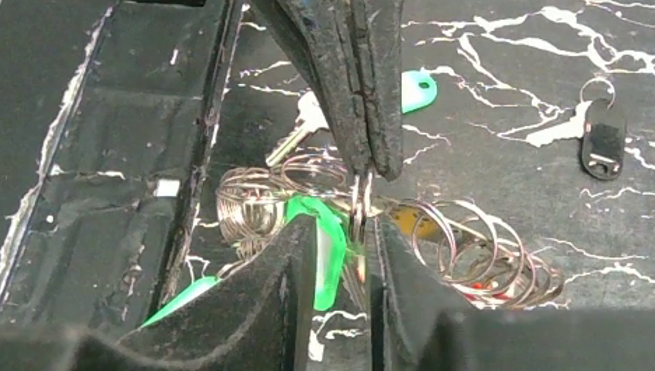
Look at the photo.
Which is farther away in this picture, the spot at pixel (643, 207) or the spot at pixel (65, 0)?
the spot at pixel (65, 0)
Need depth of the spot at pixel (612, 139) from the camera.
about 30.5 cm
What depth would a depth sensor at the camera report for the spot at pixel (540, 177)?
about 29.6 cm
20 cm — is the spot at pixel (525, 90) closer than that to the camera?
no
